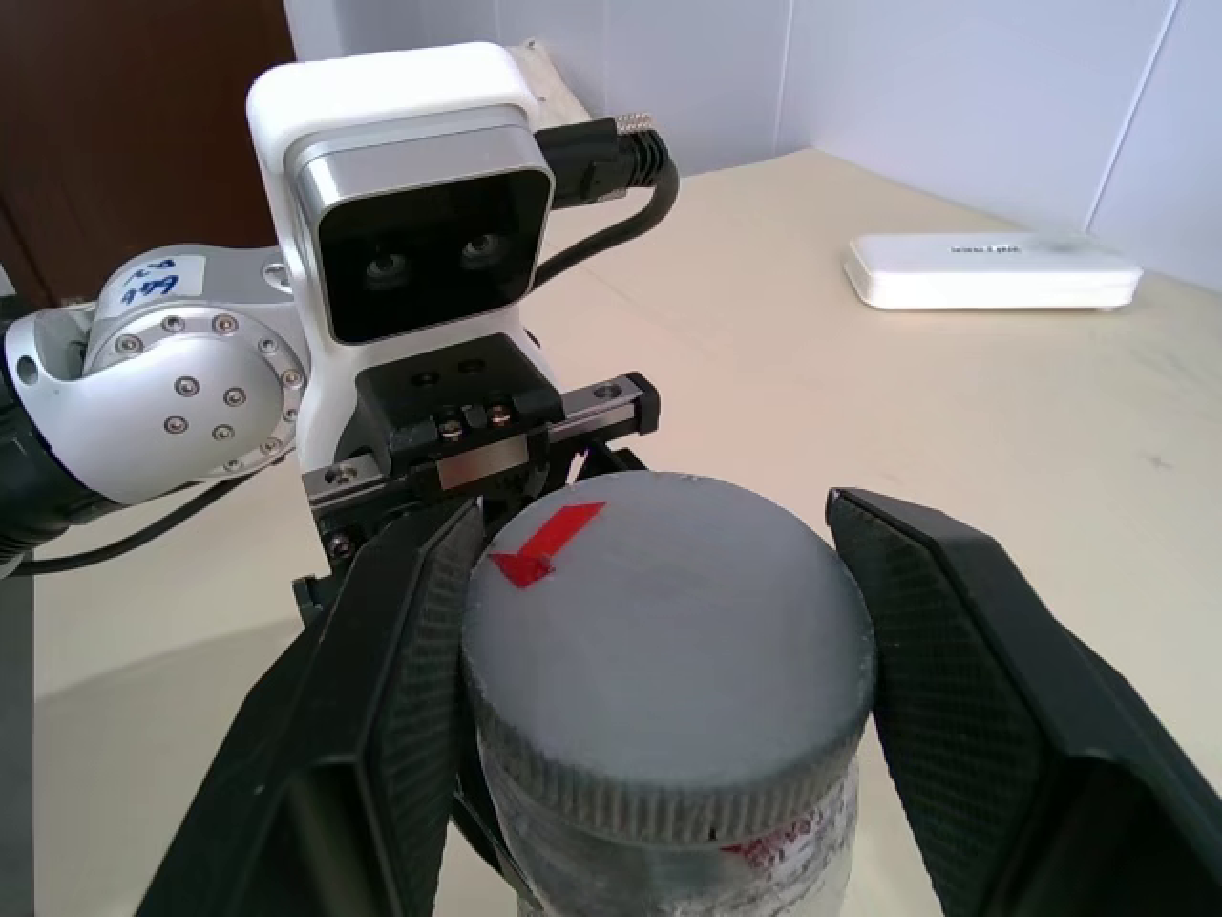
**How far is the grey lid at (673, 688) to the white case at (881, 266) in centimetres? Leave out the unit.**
59

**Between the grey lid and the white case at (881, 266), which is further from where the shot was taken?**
white case

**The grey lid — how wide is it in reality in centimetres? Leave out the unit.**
4

